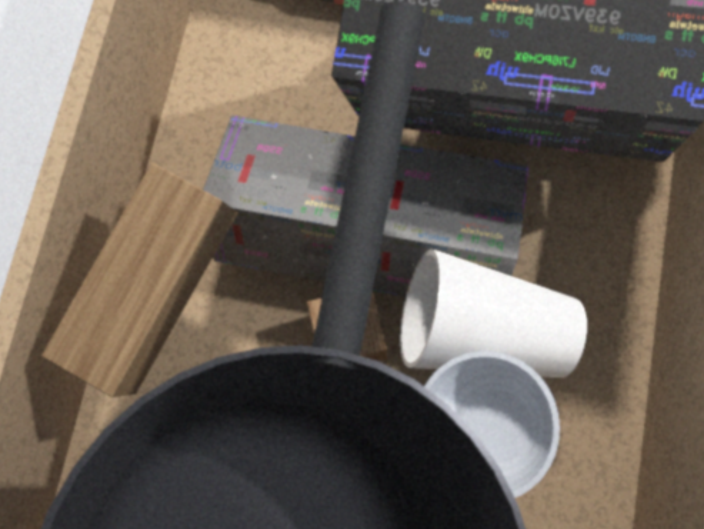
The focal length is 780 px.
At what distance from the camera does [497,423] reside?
443 mm

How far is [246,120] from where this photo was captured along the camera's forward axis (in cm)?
50.7

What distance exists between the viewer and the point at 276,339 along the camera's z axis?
538 millimetres

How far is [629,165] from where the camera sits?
21.91 inches

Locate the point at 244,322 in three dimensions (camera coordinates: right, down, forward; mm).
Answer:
(-74, 40, 542)

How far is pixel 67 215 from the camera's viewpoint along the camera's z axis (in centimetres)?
46.5

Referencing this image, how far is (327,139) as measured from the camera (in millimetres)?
500

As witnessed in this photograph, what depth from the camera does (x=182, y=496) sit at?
16.00 inches

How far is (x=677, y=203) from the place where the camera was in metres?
0.527

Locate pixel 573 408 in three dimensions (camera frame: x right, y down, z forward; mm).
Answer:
(147, 96, 517)

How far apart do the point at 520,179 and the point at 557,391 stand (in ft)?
0.477

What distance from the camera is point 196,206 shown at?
0.434 meters

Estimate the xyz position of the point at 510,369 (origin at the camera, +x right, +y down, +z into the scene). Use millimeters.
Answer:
(88, 58, 432)
